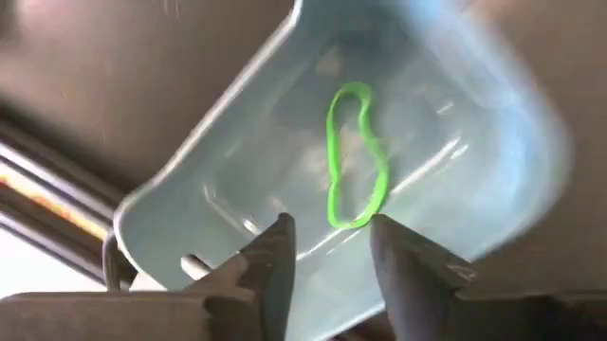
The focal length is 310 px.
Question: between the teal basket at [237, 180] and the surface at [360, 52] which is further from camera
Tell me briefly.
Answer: Probably the teal basket at [237, 180].

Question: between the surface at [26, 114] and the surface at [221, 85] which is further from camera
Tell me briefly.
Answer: Probably the surface at [26, 114].

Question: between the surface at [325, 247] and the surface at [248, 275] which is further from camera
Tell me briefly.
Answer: Probably the surface at [325, 247].

